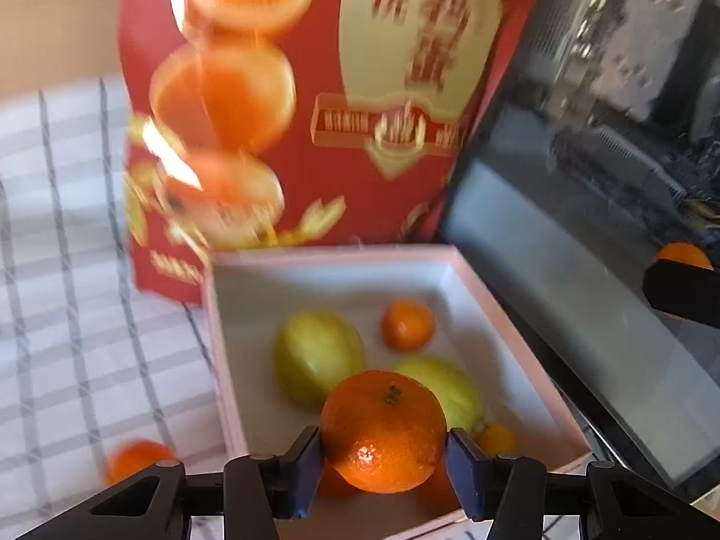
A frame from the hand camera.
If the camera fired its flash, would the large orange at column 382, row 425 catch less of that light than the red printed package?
No.

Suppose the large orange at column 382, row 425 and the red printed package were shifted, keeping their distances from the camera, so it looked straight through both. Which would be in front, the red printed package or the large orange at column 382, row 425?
The large orange.

